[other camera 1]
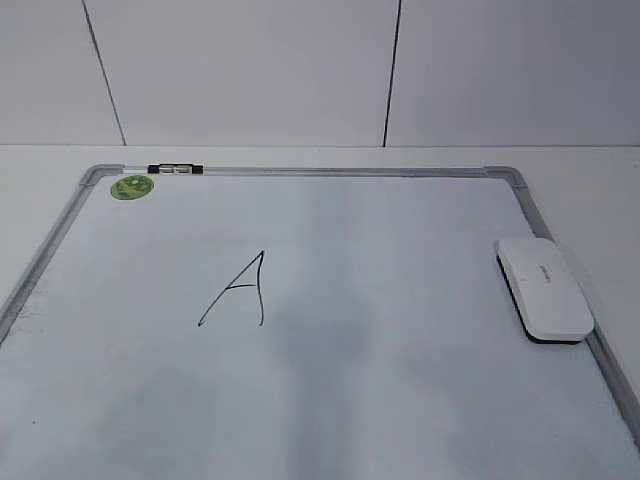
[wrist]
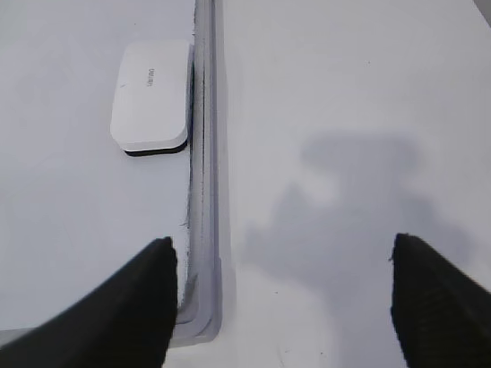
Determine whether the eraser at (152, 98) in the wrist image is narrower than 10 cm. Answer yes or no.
Yes.
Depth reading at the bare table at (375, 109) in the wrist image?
42 cm.
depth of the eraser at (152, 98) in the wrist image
38 cm.
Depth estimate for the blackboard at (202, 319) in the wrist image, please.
29 cm.
